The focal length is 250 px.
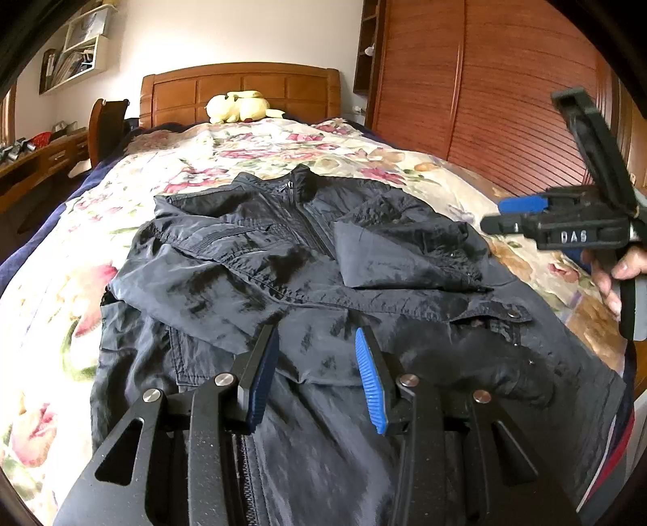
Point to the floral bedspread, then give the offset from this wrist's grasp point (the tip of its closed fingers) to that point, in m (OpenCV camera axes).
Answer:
[251,150], offset (-0.248, -0.493, 0.704)

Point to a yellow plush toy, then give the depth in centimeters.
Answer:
(239, 107), 114.9 centimeters

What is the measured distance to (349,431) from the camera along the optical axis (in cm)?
12.2

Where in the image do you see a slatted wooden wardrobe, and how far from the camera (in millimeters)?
[485, 101], 637 millimeters

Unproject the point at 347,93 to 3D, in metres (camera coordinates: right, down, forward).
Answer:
(0.236, -1.403, 1.577)

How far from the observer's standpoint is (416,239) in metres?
0.30

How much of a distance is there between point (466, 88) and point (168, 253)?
3.913ft

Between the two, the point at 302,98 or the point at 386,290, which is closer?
the point at 386,290

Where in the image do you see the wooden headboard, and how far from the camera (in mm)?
[243,87], 1263 mm

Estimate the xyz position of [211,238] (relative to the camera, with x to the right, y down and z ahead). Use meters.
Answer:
(-0.117, -0.037, 0.258)

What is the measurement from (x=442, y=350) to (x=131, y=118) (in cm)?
191.2

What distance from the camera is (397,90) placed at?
1101mm

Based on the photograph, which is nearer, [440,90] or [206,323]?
[206,323]

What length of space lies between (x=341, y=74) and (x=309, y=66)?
27.8 cm

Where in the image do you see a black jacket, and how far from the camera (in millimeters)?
(283, 259), 259 millimeters

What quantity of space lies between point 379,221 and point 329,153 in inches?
22.19

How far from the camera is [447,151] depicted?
0.92 meters

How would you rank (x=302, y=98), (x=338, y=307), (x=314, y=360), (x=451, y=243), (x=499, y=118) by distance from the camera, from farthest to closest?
(x=302, y=98)
(x=499, y=118)
(x=451, y=243)
(x=338, y=307)
(x=314, y=360)

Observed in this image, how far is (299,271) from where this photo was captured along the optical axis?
26.2cm

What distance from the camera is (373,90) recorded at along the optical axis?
1.25 meters

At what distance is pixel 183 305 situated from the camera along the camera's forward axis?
18.4cm

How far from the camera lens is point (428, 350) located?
17.7 centimetres
